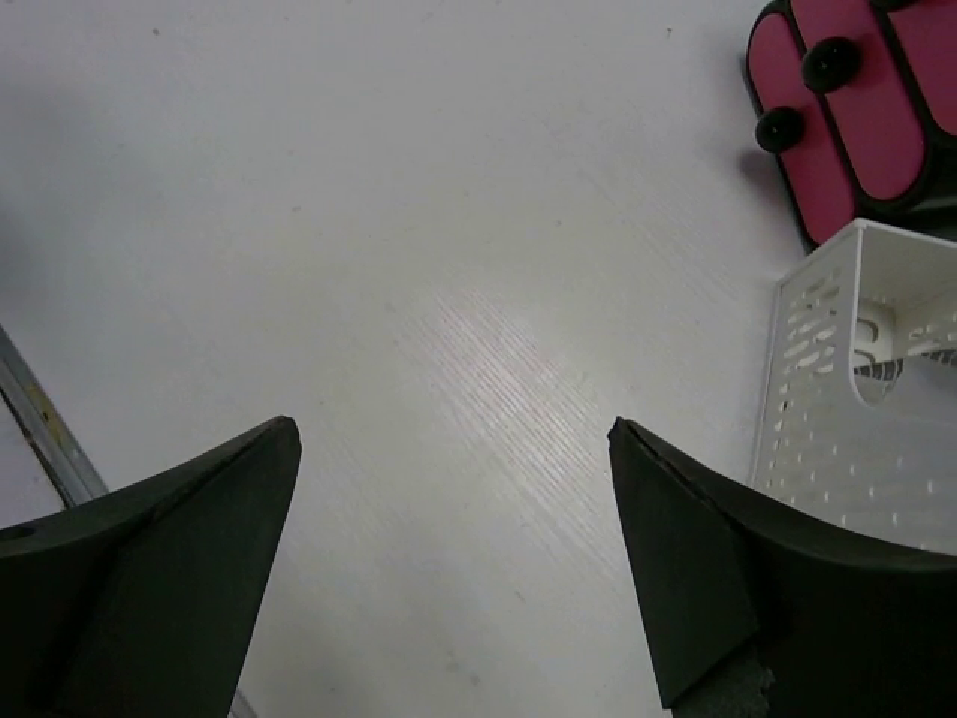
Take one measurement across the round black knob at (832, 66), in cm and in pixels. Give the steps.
Actual size ≈ 2.9 cm
Edges: (820, 41), (842, 86)
Size in pixels = √((842 - 820)² + (86 - 41)²) = 50 px
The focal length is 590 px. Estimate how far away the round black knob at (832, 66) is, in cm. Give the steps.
Depth = focal length · actual size / size in pixels = 590 · 2.9 / 50 = 34.2 cm
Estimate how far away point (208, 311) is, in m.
0.396
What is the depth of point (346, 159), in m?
0.431
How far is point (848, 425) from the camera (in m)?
0.285
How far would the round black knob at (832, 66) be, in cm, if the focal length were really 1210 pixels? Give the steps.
Depth = focal length · actual size / size in pixels = 1210 · 2.9 / 50 = 70.2 cm
